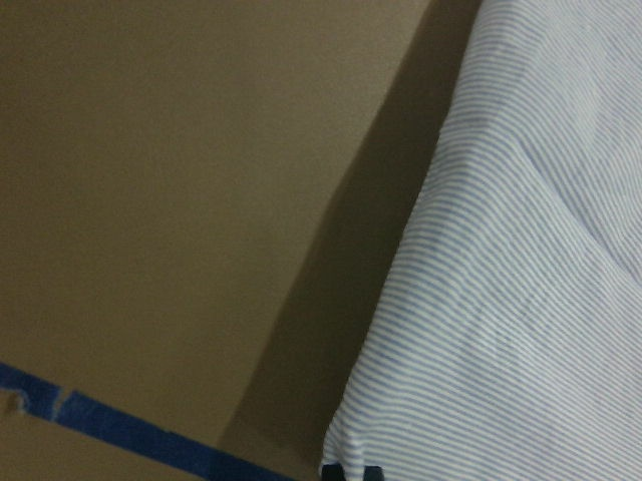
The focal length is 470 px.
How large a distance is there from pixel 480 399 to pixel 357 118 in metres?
0.118

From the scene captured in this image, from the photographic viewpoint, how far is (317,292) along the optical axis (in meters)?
0.169

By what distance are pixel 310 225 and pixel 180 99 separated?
0.059 m

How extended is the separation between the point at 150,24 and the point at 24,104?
0.140 feet

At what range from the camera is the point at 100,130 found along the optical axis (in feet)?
0.443

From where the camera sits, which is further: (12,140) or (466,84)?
(466,84)

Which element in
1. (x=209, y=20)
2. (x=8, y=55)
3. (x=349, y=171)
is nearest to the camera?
(x=8, y=55)

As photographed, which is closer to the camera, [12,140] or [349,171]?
[12,140]

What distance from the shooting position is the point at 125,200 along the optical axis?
0.139m

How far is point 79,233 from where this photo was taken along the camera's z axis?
0.440 ft

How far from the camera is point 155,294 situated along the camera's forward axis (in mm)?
145

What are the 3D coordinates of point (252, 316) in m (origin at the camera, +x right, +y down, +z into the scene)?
(-0.024, 0.025, 0.159)

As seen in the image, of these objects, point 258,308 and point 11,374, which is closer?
point 11,374

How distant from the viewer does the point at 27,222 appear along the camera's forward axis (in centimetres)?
12.8

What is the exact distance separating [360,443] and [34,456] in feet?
0.324

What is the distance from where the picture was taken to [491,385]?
0.603 feet

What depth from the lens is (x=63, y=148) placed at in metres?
0.131

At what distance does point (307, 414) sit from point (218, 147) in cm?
10.0

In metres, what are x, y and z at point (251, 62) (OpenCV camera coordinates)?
(-0.023, -0.059, 0.152)

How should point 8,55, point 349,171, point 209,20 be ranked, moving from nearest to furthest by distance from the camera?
point 8,55, point 209,20, point 349,171

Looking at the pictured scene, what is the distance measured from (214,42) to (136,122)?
0.117 ft

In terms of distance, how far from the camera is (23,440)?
132mm

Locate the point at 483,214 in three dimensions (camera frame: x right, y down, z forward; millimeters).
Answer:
(61, -11, 177)
